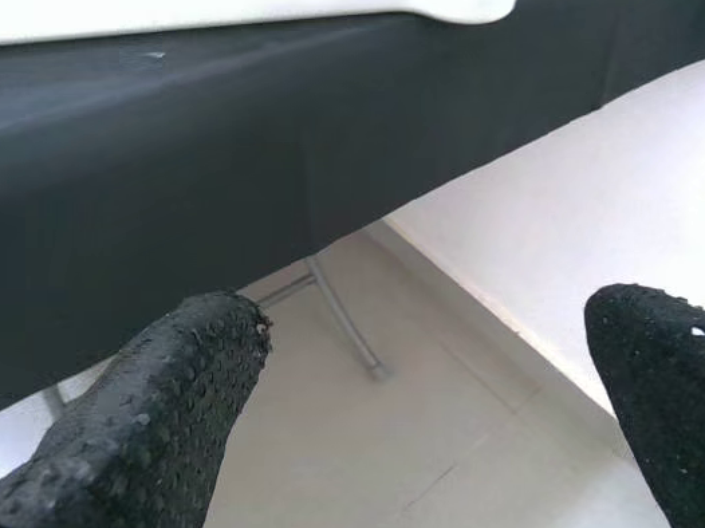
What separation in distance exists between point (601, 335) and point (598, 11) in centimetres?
36.8

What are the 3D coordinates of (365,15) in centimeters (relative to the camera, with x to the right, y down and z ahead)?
(0.7, -13.2, 28.8)

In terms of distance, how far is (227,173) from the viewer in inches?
10.84

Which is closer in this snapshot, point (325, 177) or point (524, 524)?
point (325, 177)

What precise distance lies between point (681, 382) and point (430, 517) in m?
0.881

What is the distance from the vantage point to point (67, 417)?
2.50 inches

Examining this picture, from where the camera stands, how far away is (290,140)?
287 millimetres

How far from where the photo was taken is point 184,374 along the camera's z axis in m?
0.071

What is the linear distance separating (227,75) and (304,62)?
4.1 centimetres

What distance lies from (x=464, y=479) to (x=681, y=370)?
0.906 metres

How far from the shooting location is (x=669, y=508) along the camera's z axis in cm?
7.5

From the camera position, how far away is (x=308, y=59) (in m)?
0.270

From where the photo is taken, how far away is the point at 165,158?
0.826ft

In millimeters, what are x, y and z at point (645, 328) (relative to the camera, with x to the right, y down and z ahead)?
(43, 10, 78)

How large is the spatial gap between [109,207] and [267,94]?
0.295 feet

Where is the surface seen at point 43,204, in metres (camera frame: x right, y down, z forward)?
(-0.128, -0.025, 0.232)

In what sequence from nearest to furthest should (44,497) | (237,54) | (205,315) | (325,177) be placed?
(44,497)
(205,315)
(237,54)
(325,177)

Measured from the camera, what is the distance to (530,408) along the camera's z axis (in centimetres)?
98.4

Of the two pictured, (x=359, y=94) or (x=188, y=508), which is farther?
(x=359, y=94)

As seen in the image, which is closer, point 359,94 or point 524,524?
point 359,94

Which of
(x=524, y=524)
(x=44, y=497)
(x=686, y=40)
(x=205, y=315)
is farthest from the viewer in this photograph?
(x=524, y=524)

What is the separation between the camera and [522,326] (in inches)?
37.45

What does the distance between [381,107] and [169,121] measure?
4.72 inches
